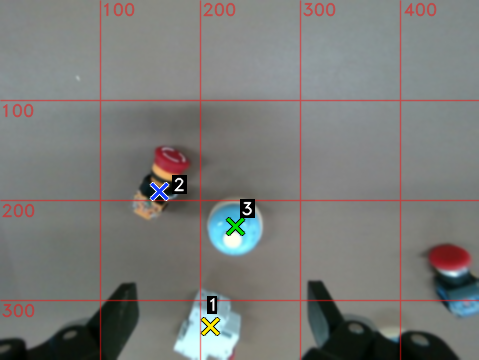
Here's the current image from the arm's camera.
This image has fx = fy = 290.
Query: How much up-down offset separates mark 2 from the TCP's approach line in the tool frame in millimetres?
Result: up 31 millimetres
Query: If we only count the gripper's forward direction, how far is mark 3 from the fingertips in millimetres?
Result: 142 millimetres
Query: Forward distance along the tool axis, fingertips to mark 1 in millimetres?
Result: 169 millimetres
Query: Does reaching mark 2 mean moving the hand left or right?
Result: left
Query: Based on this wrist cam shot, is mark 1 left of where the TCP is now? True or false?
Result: true
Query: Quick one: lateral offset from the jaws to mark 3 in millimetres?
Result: right 6 millimetres
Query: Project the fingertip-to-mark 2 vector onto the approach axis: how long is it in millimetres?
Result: 150 millimetres
